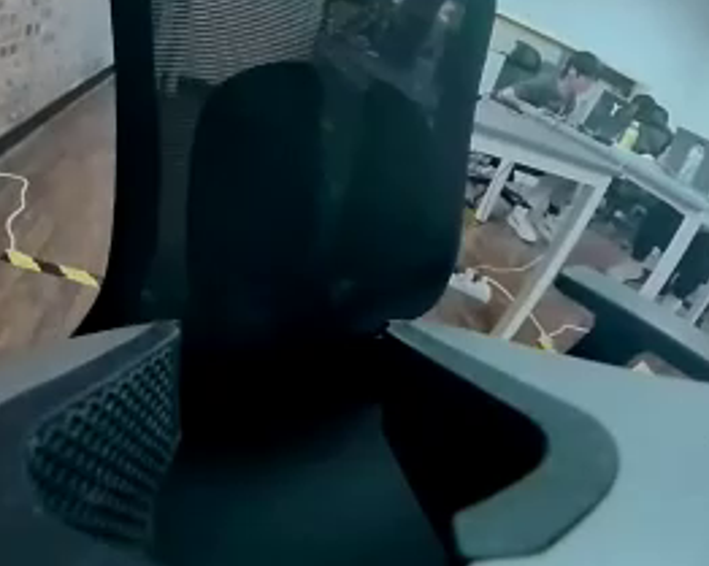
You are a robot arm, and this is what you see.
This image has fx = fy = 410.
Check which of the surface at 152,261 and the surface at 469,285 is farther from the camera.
the surface at 469,285
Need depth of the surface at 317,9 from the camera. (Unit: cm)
roughly 34.0 cm
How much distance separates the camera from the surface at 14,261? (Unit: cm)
roughly 92.1 cm
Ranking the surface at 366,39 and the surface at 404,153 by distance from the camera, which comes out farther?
the surface at 404,153
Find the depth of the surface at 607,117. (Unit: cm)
roughly 201.9 cm
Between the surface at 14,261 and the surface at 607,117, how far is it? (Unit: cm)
roughly 271.7 cm
